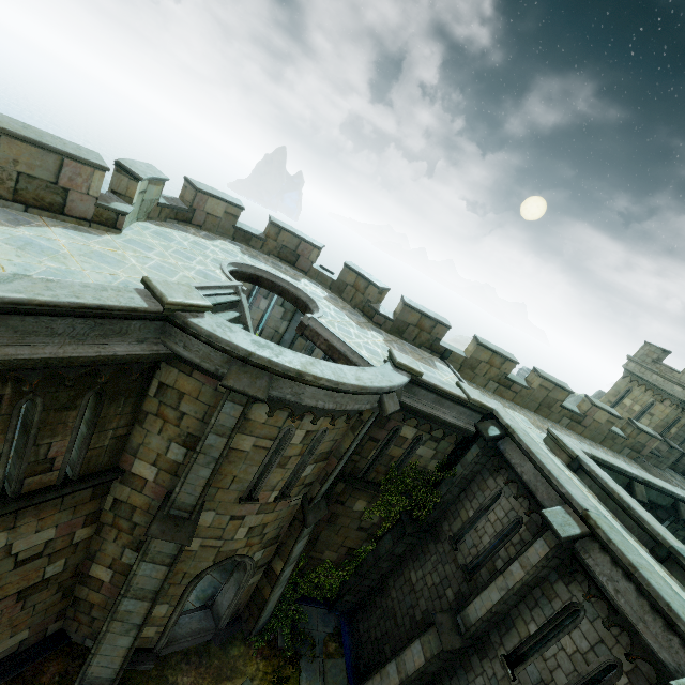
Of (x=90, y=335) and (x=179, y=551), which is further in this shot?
(x=179, y=551)

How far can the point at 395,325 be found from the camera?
13.9 metres

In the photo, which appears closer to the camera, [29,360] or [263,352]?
[29,360]

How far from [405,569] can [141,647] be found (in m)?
8.49

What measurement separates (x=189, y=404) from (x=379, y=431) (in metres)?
6.38

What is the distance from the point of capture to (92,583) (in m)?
8.99

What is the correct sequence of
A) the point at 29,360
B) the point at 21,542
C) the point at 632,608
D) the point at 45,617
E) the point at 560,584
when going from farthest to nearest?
1. the point at 45,617
2. the point at 560,584
3. the point at 21,542
4. the point at 632,608
5. the point at 29,360

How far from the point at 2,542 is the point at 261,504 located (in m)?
5.18

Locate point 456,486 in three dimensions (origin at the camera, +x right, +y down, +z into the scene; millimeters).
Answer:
(3861, 4876, 11602)

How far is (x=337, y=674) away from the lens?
1174 centimetres

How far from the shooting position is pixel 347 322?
12.2 m

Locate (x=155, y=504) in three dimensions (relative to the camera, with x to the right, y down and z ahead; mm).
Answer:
(-4516, 3921, 8281)

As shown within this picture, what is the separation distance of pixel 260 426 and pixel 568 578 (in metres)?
8.00

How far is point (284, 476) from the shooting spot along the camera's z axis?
895 cm

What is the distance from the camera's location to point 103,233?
8.07 m

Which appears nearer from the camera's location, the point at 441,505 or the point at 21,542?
the point at 21,542

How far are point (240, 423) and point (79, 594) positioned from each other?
7218 millimetres

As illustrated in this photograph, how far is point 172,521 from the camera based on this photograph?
8.00 m

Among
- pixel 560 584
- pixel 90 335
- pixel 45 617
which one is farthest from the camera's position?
pixel 45 617

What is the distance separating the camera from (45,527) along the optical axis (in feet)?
24.3

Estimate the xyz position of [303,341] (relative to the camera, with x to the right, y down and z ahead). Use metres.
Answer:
(-1.84, -0.03, 16.12)

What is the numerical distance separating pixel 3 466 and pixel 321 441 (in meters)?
6.11

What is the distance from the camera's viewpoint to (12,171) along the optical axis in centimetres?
651
